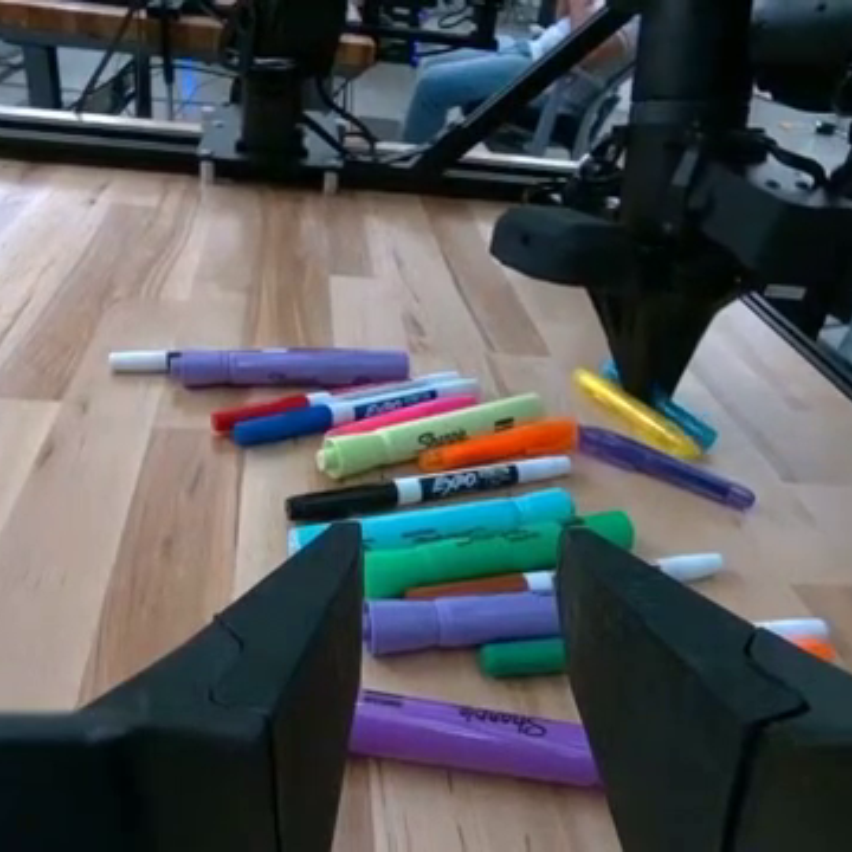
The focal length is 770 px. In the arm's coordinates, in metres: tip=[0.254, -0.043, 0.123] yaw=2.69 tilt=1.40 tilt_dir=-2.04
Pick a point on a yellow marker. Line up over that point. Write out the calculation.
Yellow marker: at (654, 429)
Going straight down, the gripper lands: below the image
Gap right in the image: about 0.133 m
Gap up in the image: about 0.266 m
Image right, in the arm's axes = (cos(yaw), sin(yaw)) = (cos(2.69), sin(2.69)) = (-0.900, 0.436)
Image up, in the arm's axes = (-sin(yaw), cos(yaw)) = (-0.436, -0.900)
Move = gap right * image right + gap up * image up = 0.133 * (-0.900, 0.436) + 0.266 * (-0.436, -0.900) = (-0.236, -0.181) m
New position = tip + move = (0.254, -0.043) + (-0.236, -0.181) = (0.018, -0.224) m
Length of the move = sqrt((-0.236)^2 + (-0.181)^2) = 0.297 m
Already lined up (within 0.02 m)? 0.297 >= 0.02, so no
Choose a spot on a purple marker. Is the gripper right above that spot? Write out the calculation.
Purple marker: at (408, 730)
Going straight down, the gripper lands: below the image
Gap right in the image: about 0.006 m
Gap up in the image: about 0.068 m
Image right, in the arm's axes = (cos(yaw), sin(yaw)) = (cos(2.69), sin(2.69)) = (-0.900, 0.436)
Image up, in the arm's axes = (-sin(yaw), cos(yaw)) = (-0.436, -0.900)
Move = gap right * image right + gap up * image up = 0.006 * (-0.900, 0.436) + 0.068 * (-0.436, -0.900) = (-0.035, -0.059) m
New position = tip + move = (0.254, -0.043) + (-0.035, -0.059) = (0.219, -0.102) m
Length of the move = sqrt((-0.035)^2 + (-0.059)^2) = 0.069 m
Lined up (within 0.02 m)? 0.069 >= 0.02, so no
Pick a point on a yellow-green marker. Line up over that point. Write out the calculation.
Yellow-green marker: at (391, 446)
Going straight down, the gripper lands: below the image
Gap right in the image: about -0.005 m
Gap up in the image: about 0.220 m
Image right, in the arm's axes = (cos(yaw), sin(yaw)) = (cos(2.69), sin(2.69)) = (-0.900, 0.436)
Image up, in the arm's axes = (-sin(yaw), cos(yaw)) = (-0.436, -0.900)
Move = gap right * image right + gap up * image up = -0.005 * (-0.900, 0.436) + 0.220 * (-0.436, -0.900) = (-0.091, -0.200) m
New position = tip + move = (0.254, -0.043) + (-0.091, -0.200) = (0.163, -0.243) m
Length of the move = sqrt((-0.091)^2 + (-0.200)^2) = 0.220 m
Already lined up (within 0.02 m)? 0.220 >= 0.02, so no
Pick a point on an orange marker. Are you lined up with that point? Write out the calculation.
Orange marker: at (550, 436)
Going straight down, the gripper lands: below the image
Gap right in the image: about 0.075 m
Gap up in the image: about 0.245 m
Image right, in the arm's axes = (cos(yaw), sin(yaw)) = (cos(2.69), sin(2.69)) = (-0.900, 0.436)
Image up, in the arm's axes = (-sin(yaw), cos(yaw)) = (-0.436, -0.900)
Move = gap right * image right + gap up * image up = 0.075 * (-0.900, 0.436) + 0.245 * (-0.436, -0.900) = (-0.174, -0.188) m
New position = tip + move = (0.254, -0.043) + (-0.174, -0.188) = (0.080, -0.231) m
Length of the move = sqrt((-0.174)^2 + (-0.188)^2) = 0.256 m
Lined up (within 0.02 m)? 0.256 >= 0.02, so no
